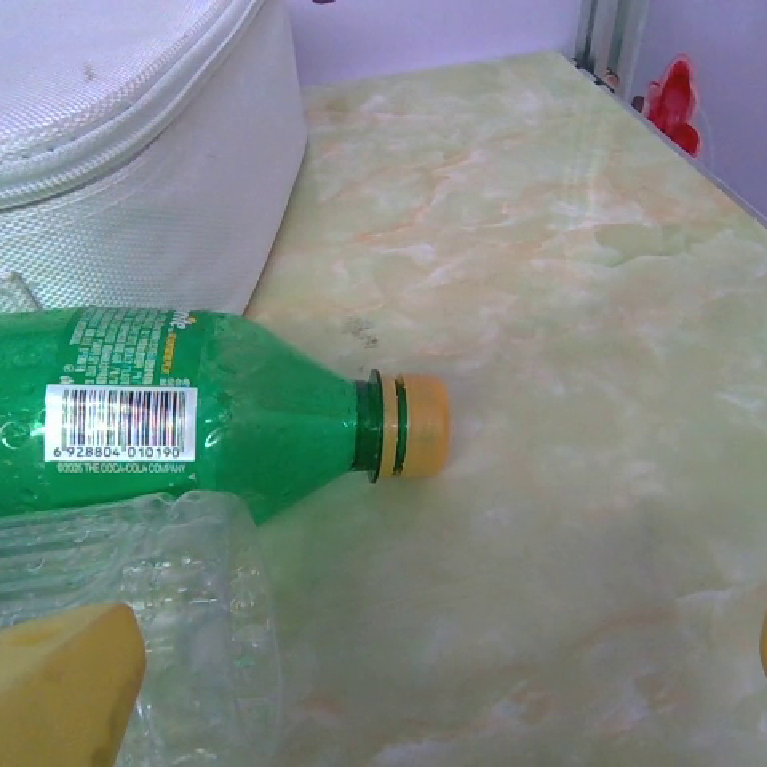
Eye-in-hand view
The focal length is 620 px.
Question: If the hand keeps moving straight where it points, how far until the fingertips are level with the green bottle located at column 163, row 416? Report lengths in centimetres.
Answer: 5.2 centimetres forward.

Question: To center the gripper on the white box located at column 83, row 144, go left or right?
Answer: Left, judging by the image.

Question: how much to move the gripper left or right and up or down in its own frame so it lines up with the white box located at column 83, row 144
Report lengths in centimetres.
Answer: The gripper should go 8.8 centimetres left and 6.2 centimetres up.

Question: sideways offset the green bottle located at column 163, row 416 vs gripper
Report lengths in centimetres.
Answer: It comes to 6.3 centimetres left.

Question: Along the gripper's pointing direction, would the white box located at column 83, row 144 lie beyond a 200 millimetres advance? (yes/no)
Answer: No.

